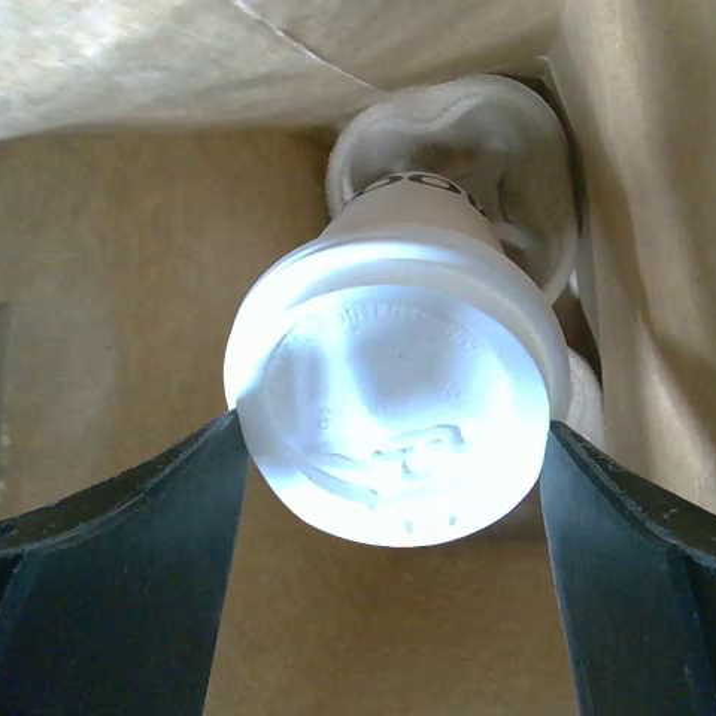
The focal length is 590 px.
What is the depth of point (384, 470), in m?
0.146
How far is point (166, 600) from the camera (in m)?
0.097
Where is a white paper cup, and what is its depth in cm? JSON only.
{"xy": [397, 361], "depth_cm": 13.4}
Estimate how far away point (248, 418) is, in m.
0.139
